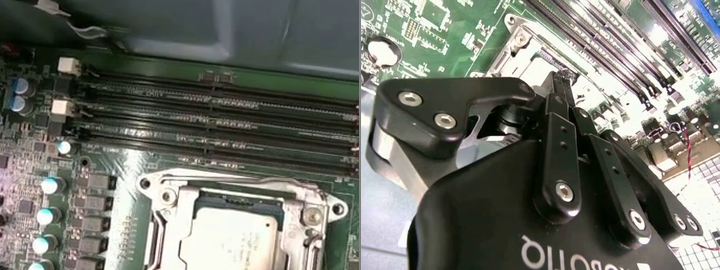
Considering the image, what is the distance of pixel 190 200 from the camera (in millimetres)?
197

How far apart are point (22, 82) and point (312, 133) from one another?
0.146 metres

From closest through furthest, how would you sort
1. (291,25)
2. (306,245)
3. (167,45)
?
(291,25) → (306,245) → (167,45)

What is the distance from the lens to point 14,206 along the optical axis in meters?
0.217

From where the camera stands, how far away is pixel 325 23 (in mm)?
150

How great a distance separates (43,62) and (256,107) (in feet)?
0.371

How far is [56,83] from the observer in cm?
20.7

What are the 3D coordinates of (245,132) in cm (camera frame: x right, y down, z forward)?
(3.3, -0.1, 20.3)

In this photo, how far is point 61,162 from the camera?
0.217 m

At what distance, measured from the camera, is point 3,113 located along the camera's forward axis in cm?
22.5

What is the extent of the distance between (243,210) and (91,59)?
0.109m

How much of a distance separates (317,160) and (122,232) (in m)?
0.102

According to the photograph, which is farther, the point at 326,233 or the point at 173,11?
the point at 326,233

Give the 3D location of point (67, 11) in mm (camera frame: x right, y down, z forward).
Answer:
(-48, -53, 189)

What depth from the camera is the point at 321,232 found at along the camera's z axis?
188mm

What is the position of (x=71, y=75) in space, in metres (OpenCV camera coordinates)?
(-0.051, -0.028, 0.208)

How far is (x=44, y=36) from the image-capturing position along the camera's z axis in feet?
0.697

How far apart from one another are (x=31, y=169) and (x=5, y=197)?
2.0 centimetres

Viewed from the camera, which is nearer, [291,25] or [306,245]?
[291,25]

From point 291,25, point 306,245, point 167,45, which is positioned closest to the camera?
point 291,25

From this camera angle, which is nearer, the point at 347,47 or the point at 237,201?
the point at 347,47

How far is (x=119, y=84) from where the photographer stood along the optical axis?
0.215 meters

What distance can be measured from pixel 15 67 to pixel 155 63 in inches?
2.89
